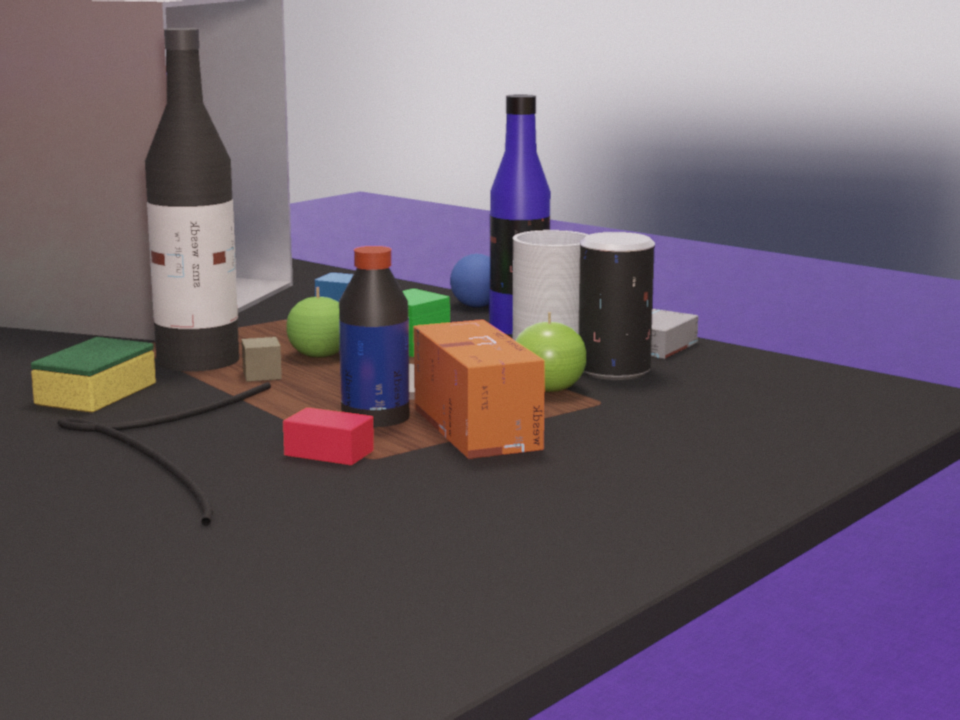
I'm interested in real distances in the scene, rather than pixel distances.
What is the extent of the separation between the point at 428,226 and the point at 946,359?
2757mm

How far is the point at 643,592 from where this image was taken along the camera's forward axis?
0.92m

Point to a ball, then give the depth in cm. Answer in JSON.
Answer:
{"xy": [472, 280], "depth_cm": 158.4}

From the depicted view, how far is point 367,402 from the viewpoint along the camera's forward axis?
1.22 meters

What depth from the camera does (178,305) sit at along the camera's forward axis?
53.64 inches

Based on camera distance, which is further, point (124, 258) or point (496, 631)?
point (124, 258)

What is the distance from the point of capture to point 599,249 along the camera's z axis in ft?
4.34

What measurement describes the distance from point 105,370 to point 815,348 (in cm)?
378.1

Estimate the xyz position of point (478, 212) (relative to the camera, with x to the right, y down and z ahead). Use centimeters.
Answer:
(-0.7, -69.1, 713.5)

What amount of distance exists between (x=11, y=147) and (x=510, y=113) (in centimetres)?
48.5

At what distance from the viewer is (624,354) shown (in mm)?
1344

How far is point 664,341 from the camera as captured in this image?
55.76 inches

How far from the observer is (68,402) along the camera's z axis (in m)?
1.26

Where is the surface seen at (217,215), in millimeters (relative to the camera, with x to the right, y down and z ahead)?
(-233, -128, 1353)

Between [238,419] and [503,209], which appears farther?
[503,209]

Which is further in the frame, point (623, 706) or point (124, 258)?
point (623, 706)

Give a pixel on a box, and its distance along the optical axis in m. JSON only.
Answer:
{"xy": [479, 388], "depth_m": 1.137}

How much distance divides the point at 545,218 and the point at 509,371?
379 mm

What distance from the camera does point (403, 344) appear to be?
121.8 centimetres
